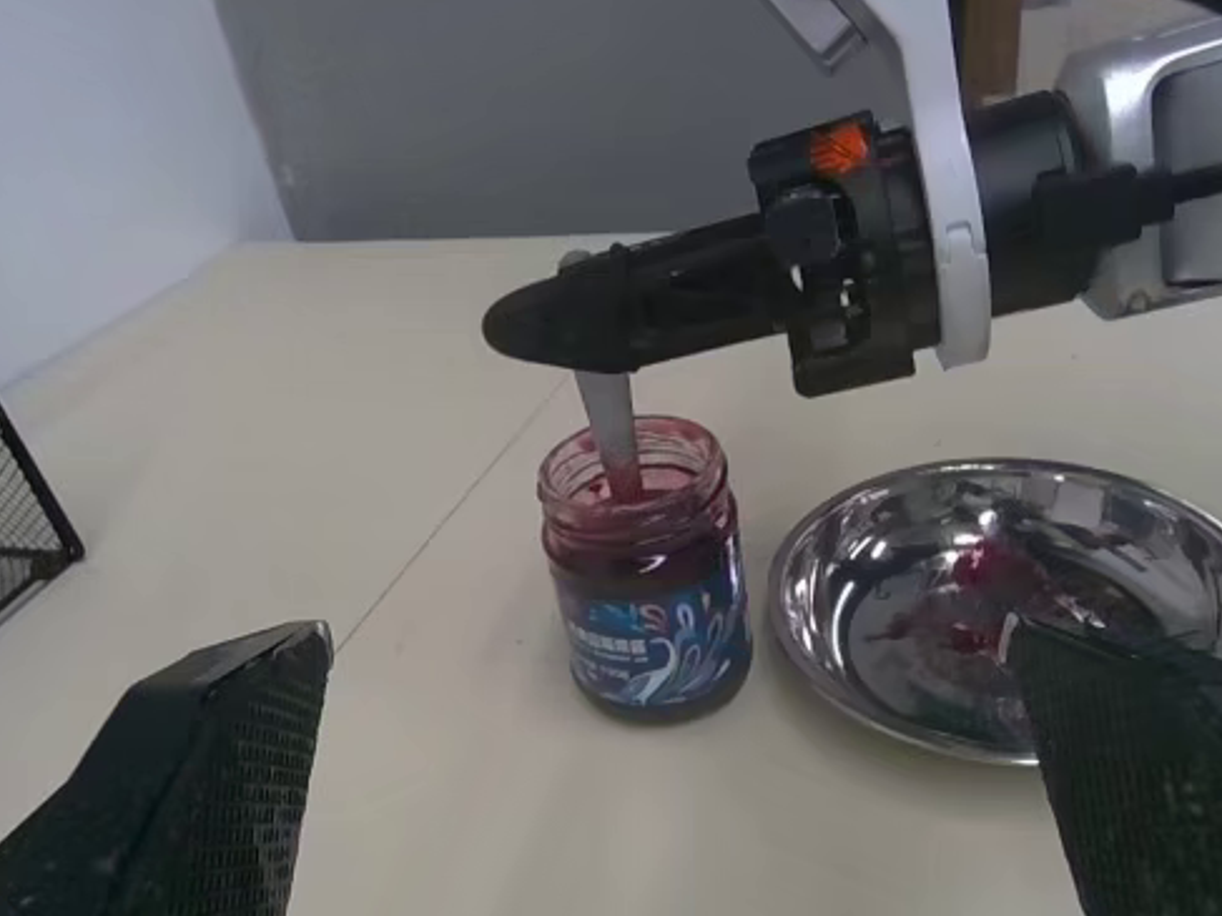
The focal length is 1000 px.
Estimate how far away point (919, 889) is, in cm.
24.1
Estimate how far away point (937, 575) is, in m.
0.322
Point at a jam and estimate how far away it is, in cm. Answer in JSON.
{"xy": [648, 565], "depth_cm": 26.5}
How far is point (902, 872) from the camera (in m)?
0.246
